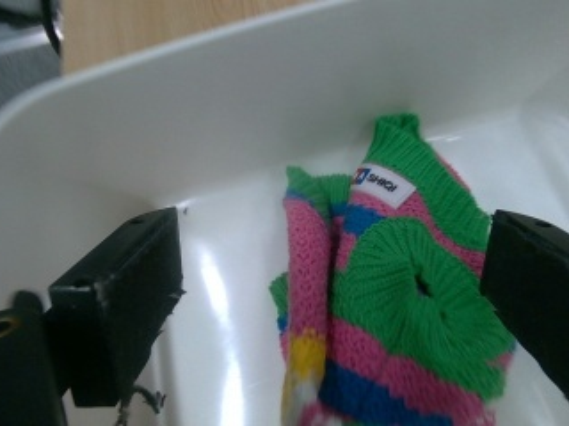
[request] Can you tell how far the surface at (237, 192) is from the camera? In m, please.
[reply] 0.22 m
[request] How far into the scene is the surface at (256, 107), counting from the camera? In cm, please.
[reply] 17 cm
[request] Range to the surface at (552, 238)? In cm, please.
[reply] 8 cm
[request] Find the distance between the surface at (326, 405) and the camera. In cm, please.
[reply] 12 cm
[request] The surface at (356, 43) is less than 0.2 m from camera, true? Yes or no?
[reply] Yes
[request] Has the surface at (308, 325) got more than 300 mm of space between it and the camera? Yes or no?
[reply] No
